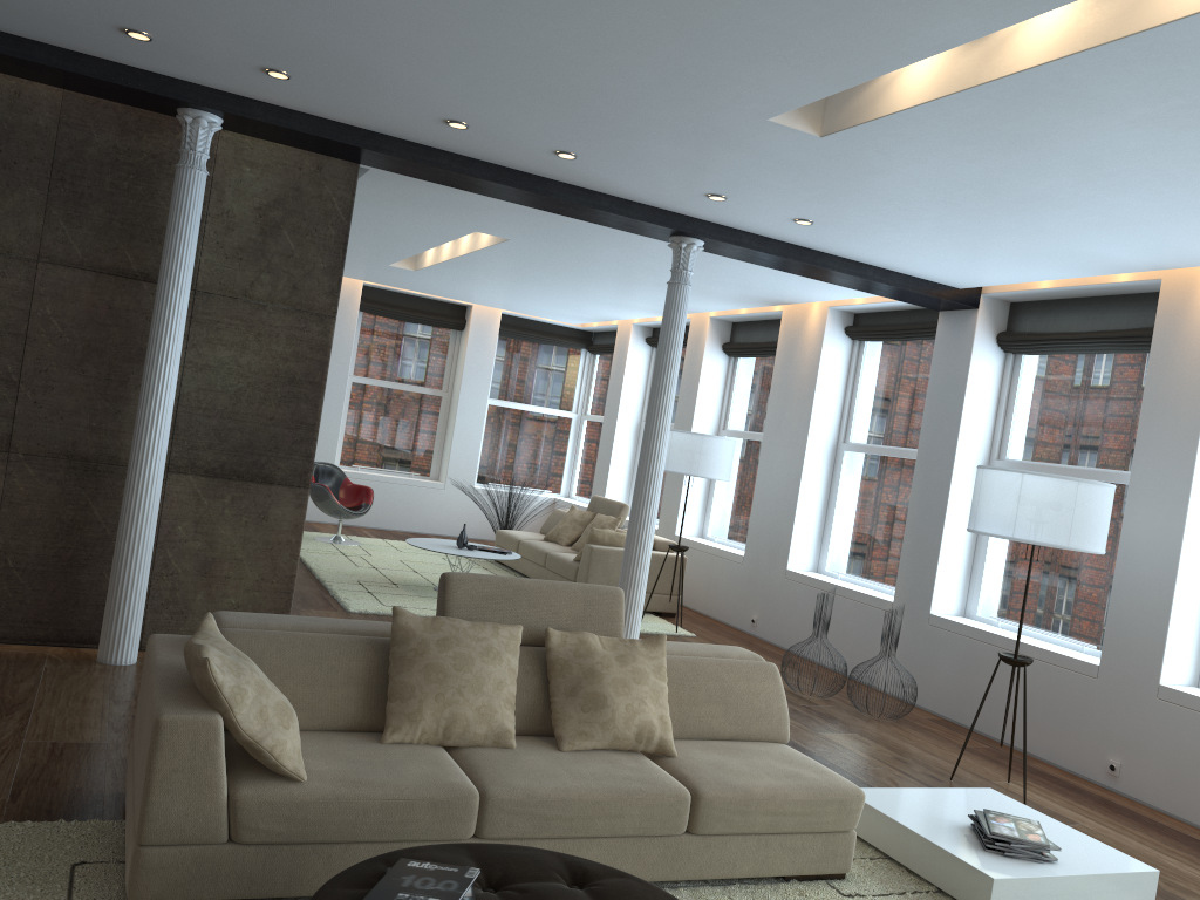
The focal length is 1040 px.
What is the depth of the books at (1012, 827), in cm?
418.5
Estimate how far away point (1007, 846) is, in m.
4.185
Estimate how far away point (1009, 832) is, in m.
4.184
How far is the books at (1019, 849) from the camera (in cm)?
418.5
